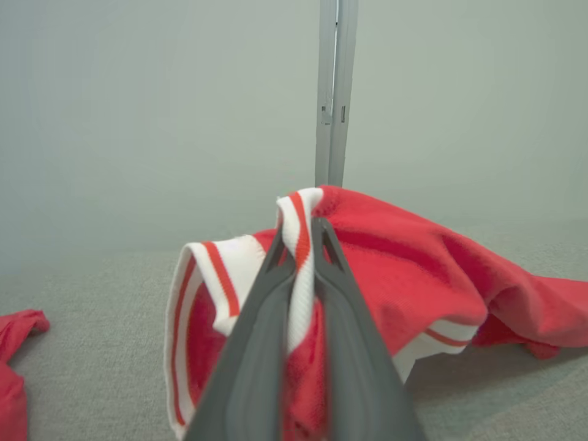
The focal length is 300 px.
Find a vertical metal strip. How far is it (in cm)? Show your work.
Pixel: (339, 94)
Endpoints: (317, 92), (350, 93)
Apparent size = √((350 - 317)² + (93 - 92)²) = 33 px
Real size ≈ 6.9 cm
Distance = focal length × real size / apparent size = 300 × 6.9 / 33 = 62.7 cm
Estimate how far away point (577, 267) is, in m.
0.352
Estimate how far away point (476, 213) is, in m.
0.805
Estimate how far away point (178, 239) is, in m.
0.691
